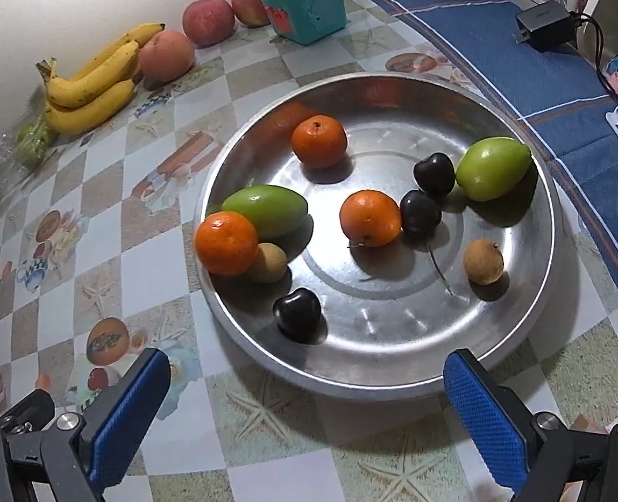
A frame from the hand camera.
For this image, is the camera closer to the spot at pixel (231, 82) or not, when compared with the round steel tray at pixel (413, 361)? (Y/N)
N

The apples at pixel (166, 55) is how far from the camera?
Roughly 32.2 centimeters

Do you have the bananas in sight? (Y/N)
Y

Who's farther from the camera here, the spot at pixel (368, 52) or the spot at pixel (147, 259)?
The spot at pixel (368, 52)

